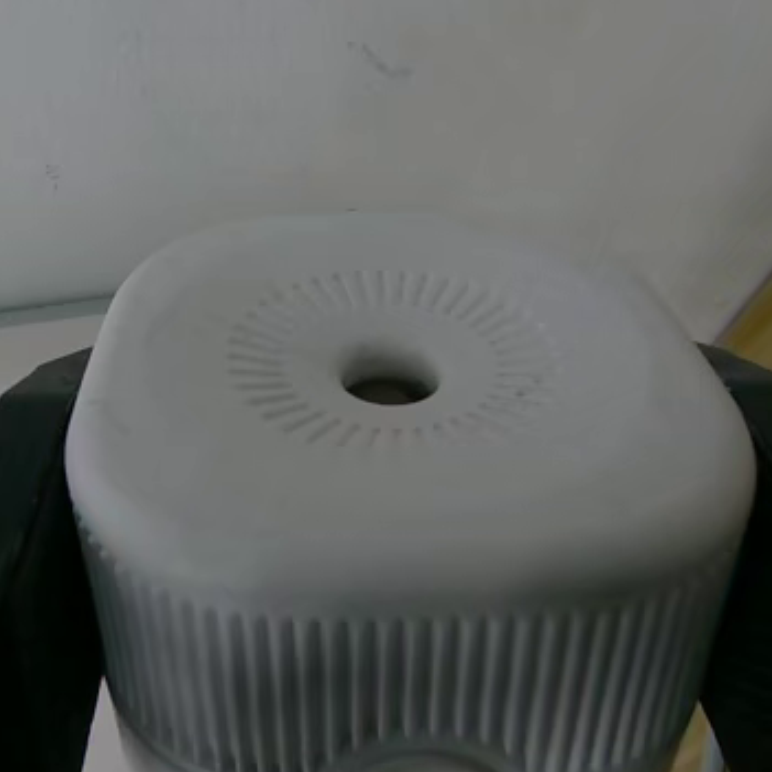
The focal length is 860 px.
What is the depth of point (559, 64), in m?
0.20
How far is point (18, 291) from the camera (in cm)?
19.8
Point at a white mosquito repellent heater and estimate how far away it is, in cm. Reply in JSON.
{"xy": [412, 473], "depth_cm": 6.4}
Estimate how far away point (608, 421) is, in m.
0.07
